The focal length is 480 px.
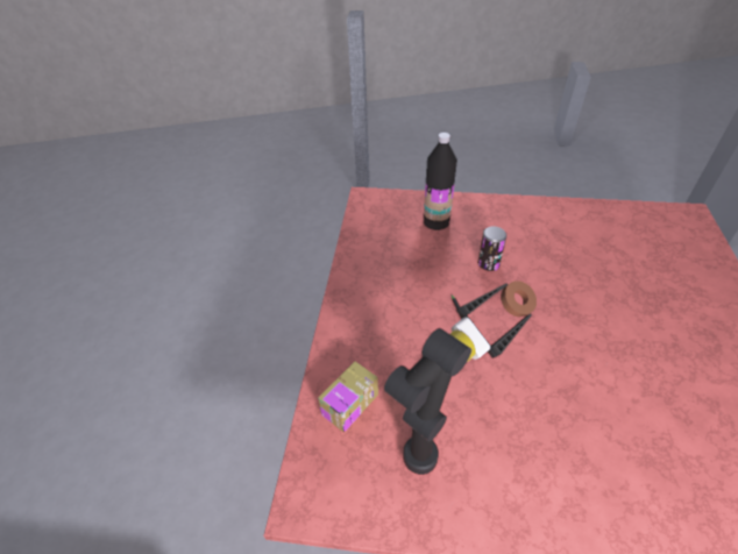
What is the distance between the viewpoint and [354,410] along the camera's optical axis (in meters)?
1.06

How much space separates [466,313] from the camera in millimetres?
924

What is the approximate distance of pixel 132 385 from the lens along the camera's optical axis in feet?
7.30

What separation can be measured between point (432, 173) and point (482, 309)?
0.42 meters

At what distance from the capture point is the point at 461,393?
1.13 metres

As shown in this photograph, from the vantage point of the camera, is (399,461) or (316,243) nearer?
(399,461)

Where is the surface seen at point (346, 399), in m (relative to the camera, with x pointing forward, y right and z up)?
(1.044, -0.049, -0.266)

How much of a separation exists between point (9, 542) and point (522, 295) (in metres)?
2.05

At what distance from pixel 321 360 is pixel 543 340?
56.7cm

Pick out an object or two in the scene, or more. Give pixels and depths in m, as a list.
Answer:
- box [348,396]: 1.049 m
- bottle [439,185]: 1.420 m
- can [491,248]: 1.342 m

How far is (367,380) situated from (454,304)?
0.37 m

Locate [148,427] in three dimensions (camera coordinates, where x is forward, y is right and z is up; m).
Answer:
(2.078, -0.952, -0.651)

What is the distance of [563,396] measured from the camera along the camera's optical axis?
3.680 ft

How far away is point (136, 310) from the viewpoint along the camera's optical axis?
2549 millimetres

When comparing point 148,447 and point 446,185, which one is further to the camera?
point 148,447

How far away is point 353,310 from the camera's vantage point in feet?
4.34

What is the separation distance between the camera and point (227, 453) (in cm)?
198.8

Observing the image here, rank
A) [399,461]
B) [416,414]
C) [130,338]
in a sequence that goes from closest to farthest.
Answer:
[416,414]
[399,461]
[130,338]
